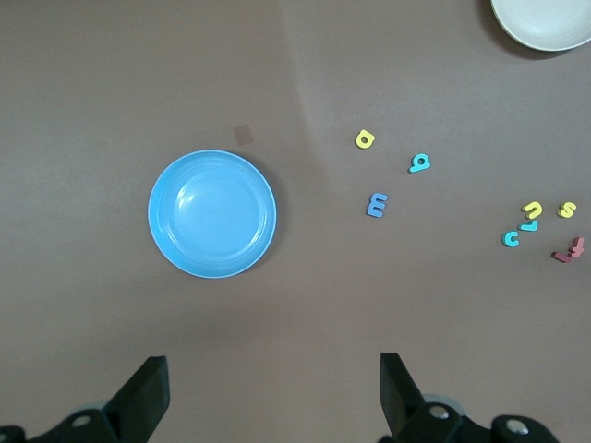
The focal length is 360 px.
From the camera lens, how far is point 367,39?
1.786 feet

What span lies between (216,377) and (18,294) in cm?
35.7

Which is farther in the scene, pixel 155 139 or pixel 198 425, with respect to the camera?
pixel 198 425

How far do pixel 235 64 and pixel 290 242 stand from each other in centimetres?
29.0

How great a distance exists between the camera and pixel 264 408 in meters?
0.610

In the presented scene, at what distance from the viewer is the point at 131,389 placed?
0.121 meters

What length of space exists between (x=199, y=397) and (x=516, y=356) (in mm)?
542

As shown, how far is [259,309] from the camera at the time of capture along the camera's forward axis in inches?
23.26

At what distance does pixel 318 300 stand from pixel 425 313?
0.586 ft

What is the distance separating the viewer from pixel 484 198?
0.569 meters

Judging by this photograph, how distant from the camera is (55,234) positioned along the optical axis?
0.580 m

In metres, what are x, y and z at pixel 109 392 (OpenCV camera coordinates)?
(-0.324, 0.287, 0.609)

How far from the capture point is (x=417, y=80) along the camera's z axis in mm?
550

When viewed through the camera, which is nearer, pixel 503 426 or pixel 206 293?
pixel 503 426

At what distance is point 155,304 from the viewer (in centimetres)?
59.1

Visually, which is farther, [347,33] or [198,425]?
[198,425]

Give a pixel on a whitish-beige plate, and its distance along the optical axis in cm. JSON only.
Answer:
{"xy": [546, 24], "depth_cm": 53.8}

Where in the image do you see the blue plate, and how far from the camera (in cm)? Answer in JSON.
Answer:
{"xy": [212, 214], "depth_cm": 56.9}

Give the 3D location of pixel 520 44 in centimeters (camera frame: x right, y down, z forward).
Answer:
(34.1, -27.8, 54.5)
